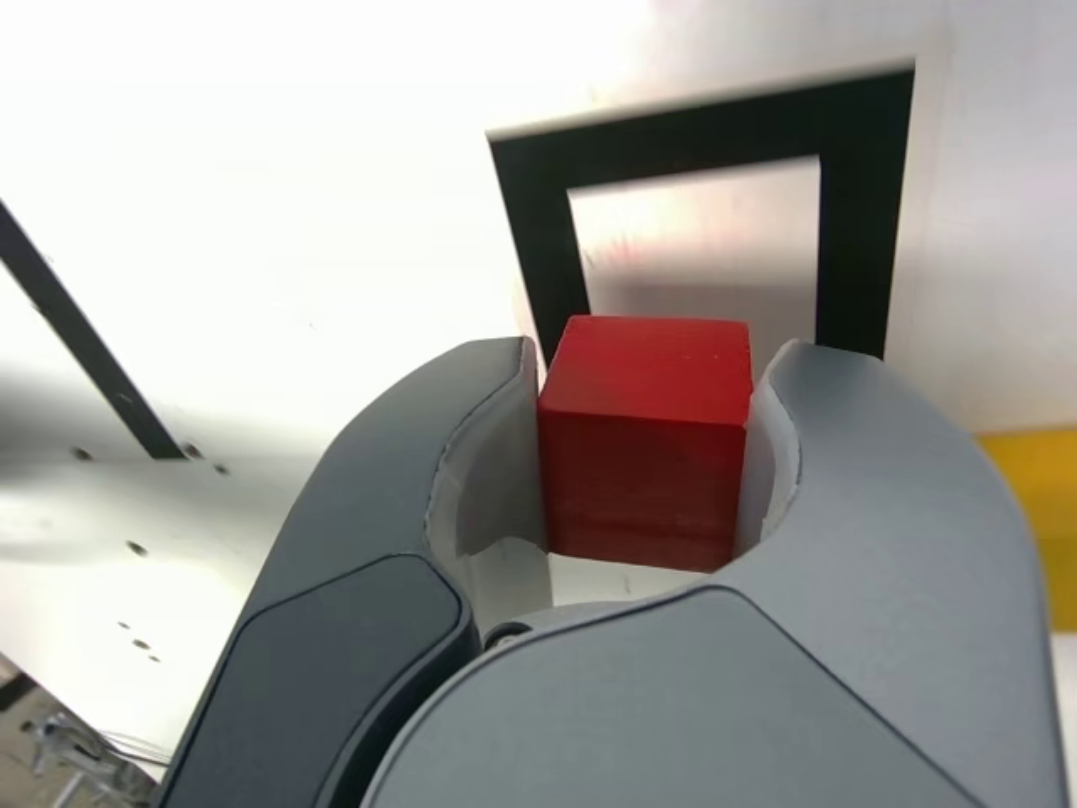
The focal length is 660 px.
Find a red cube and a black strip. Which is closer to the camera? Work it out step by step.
Red cube: pixel (648, 495), depth ≈ 11.9 cm
Black strip: pixel (27, 268), depth ≈ 23.2 cm
Depths: 11.9 < 23.2
Closer to the camera: red cube
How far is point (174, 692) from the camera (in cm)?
45.5
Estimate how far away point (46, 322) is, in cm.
24.7
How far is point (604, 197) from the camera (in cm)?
17.1
